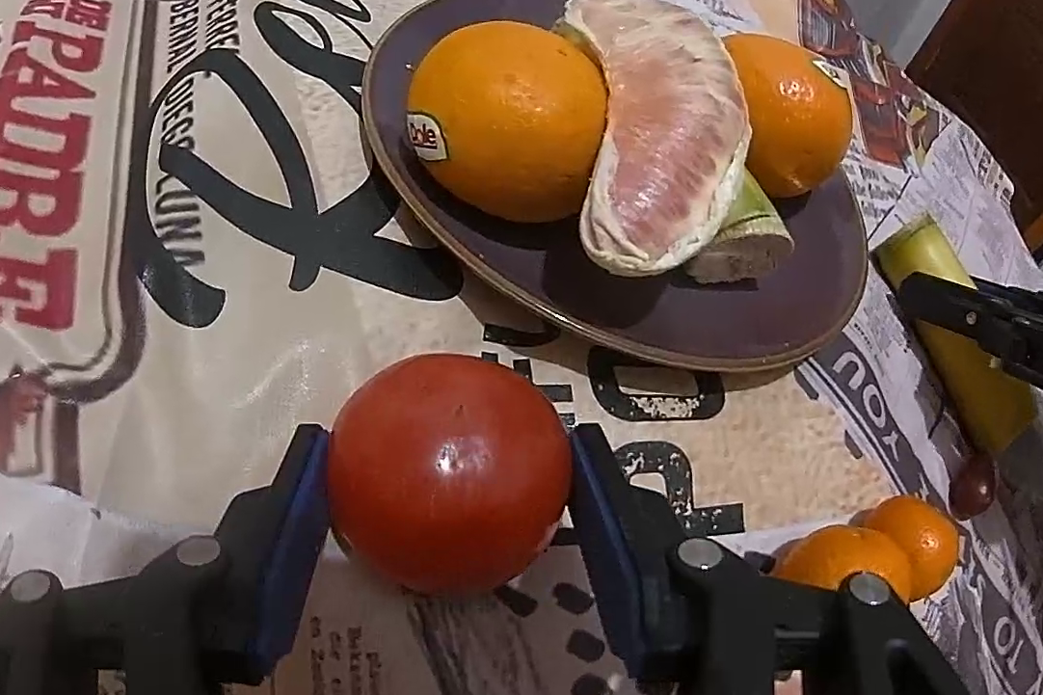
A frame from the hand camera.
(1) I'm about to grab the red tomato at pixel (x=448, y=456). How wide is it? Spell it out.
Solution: four centimetres
